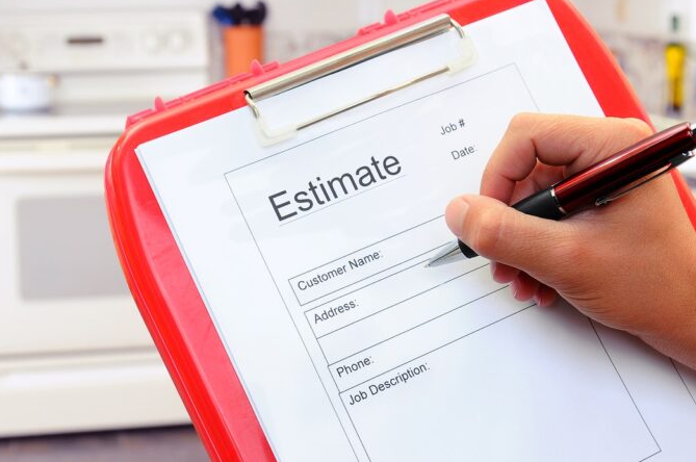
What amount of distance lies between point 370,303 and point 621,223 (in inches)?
5.5

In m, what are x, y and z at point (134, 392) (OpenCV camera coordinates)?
(-0.60, 0.46, 3.01)

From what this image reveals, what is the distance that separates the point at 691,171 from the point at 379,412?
1824 mm

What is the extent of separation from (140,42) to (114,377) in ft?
3.62

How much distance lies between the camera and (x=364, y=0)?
3606 millimetres

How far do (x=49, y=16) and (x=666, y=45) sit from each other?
1895 mm

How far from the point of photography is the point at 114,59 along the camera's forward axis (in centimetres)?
339

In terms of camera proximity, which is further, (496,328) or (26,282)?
(26,282)

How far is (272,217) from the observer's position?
561 mm

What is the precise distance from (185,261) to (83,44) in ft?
9.78

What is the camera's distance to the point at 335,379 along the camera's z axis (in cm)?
55

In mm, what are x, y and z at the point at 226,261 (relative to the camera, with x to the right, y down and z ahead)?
(-63, 16, 552)

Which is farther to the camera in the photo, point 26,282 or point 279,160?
point 26,282

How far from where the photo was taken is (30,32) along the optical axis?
3.34 meters

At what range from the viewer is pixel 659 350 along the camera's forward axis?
1.95 ft

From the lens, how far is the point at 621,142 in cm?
56

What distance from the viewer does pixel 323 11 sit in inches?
141

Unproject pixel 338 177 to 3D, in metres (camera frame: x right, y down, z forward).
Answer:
(-0.01, -0.03, 0.57)

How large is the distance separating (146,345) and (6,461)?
486mm

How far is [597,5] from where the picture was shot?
11.5ft
